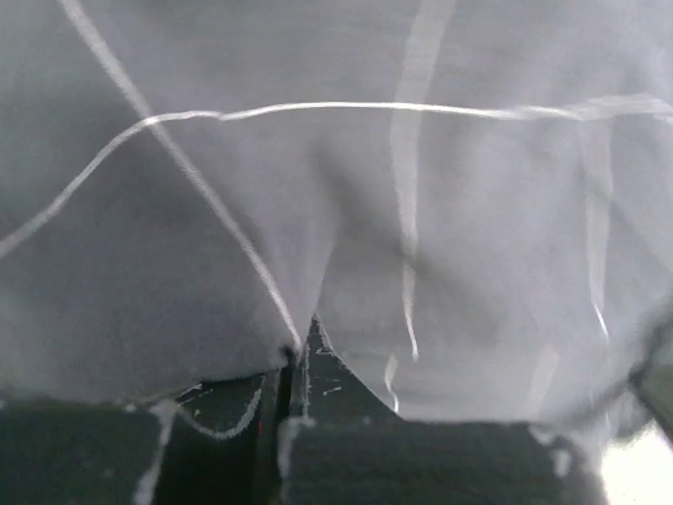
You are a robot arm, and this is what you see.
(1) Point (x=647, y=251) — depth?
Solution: 0.345 m from the camera.
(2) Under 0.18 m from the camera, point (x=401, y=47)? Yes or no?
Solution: no
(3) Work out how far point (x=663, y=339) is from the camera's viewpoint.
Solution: 0.355 m, roughly.
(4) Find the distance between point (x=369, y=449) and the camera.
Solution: It's about 0.032 m away.
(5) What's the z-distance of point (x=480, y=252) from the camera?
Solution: Its depth is about 0.274 m.
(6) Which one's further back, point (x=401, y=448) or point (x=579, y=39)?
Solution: The more distant is point (x=579, y=39).
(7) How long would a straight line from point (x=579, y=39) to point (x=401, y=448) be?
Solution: Roughly 0.327 m.
